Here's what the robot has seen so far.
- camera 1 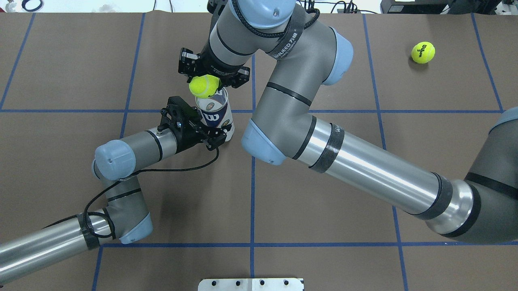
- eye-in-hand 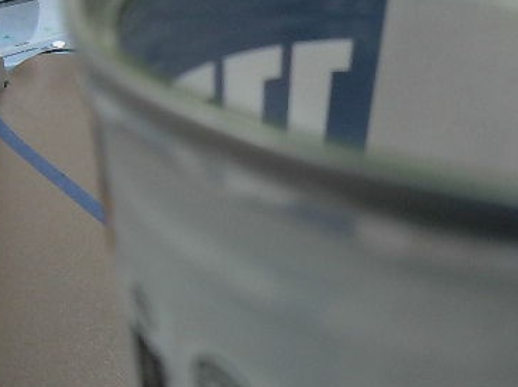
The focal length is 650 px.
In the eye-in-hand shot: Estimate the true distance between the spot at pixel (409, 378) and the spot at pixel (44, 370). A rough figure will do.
About 0.25 m

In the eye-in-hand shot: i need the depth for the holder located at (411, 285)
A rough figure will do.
About 0.08 m

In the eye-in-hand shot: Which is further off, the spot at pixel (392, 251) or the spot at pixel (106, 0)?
The spot at pixel (106, 0)

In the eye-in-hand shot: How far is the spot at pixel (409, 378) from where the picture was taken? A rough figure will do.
About 0.08 m

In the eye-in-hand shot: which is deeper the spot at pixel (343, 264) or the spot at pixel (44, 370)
The spot at pixel (44, 370)

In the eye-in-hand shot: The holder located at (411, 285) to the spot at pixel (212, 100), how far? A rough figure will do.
About 0.08 m

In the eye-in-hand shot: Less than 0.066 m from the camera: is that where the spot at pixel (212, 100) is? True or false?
False

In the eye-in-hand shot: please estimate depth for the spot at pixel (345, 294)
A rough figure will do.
About 0.09 m

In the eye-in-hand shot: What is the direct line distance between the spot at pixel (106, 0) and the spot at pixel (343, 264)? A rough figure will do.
About 0.08 m

